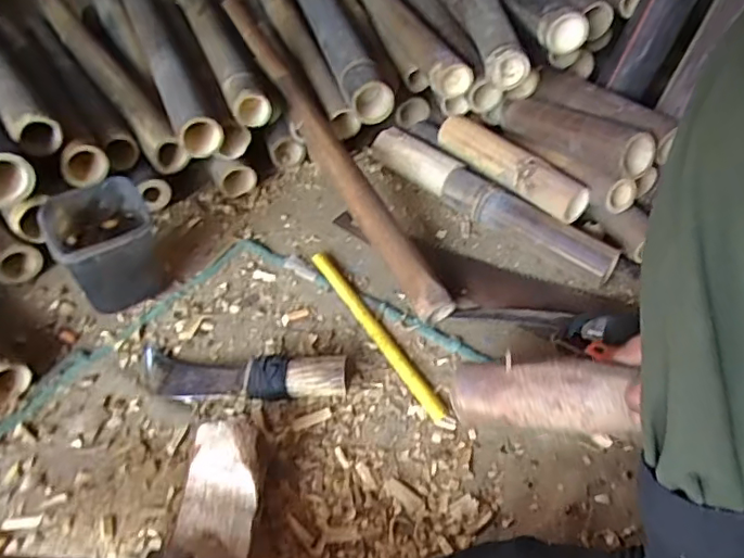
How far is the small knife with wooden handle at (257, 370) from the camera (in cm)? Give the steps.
Edges: (145, 373), (346, 382)
Real size ≈ 22.6 cm
Size in pixels = √((346 - 145)² + (382 - 373)²) = 201 px
Focal length ≈ 600 px
Depth = focal length × real size / size in pixels = 600 × 22.6 / 201 = 67.5 cm
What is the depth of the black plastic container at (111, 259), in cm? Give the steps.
Edges: (80, 188), (126, 309)
Real size ≈ 15.8 cm
Size in pixels = √((126 - 80)² + (309 - 188)²) = 129 px
Depth = focal length × real size / size in pixels = 600 × 15.8 / 129 = 73.5 cm
